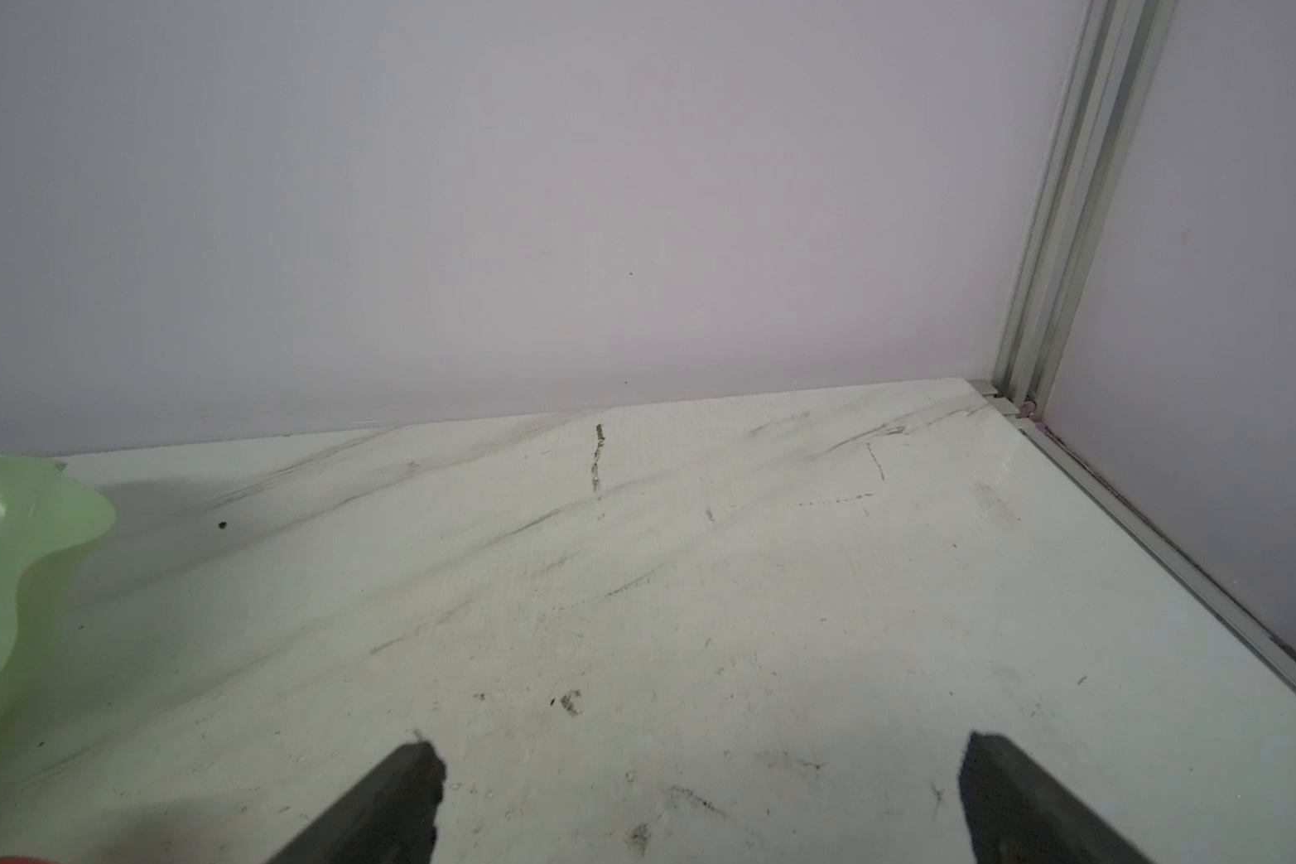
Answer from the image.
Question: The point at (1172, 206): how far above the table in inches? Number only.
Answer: 4.8

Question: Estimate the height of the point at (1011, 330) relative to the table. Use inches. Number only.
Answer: 0.9

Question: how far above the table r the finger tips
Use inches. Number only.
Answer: 4.2

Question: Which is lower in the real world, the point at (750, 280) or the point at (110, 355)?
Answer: point at (110, 355)

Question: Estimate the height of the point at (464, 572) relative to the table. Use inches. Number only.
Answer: 0.0

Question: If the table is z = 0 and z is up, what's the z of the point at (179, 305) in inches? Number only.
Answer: 3.1

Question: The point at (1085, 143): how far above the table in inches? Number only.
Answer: 5.8

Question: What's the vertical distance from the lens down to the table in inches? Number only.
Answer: 7.9

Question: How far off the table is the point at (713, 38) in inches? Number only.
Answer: 8.1

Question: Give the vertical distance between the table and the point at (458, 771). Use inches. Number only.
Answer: 0.0

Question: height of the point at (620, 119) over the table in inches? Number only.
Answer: 6.7

